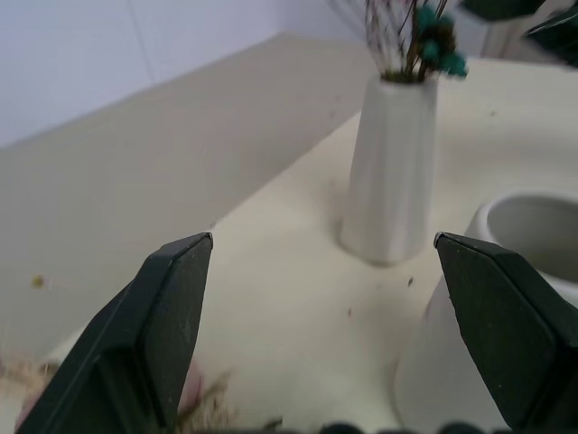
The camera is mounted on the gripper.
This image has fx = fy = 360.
Is it the case that the surface at (510, 354) lies farther from the camera than the surface at (418, 47)?
Answer:
no
how far behind the surface at (468, 347), depth-wise, is the surface at (395, 136) (cm)? No need to be exact. Tell me briefly.
Answer:
That's about 15 cm.
What's the camera's distance to the surface at (495, 375) (cm)? No need to be exact. Tell me briefly.
Answer:
Maybe 7 cm.
From the camera, how far is the surface at (370, 153) (cm)? No need to be exact. Tell me briefly.
Answer:
Looks like 24 cm.
What is the distance between the camera and the surface at (183, 69) (cm)? No need to be exact. Tell me briefly.
Answer:
I'd estimate 70 cm.
Q: distance between the surface at (418, 47) and the surface at (495, 375) (cm)? No need to be exact. Tell me briefly.
Answer:
Looks like 18 cm.
